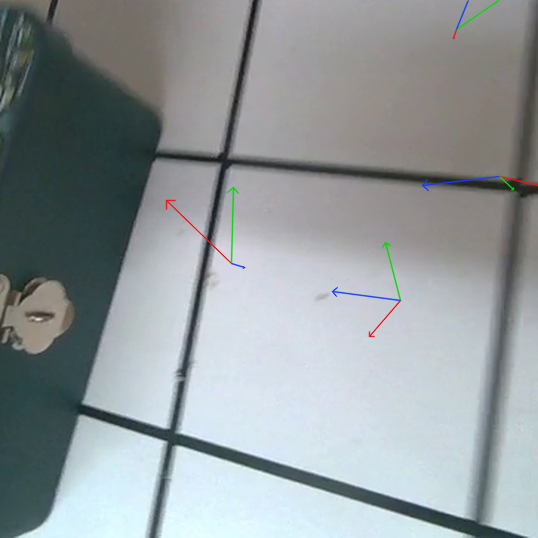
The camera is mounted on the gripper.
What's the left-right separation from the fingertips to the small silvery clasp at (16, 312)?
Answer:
Left 6.8 cm
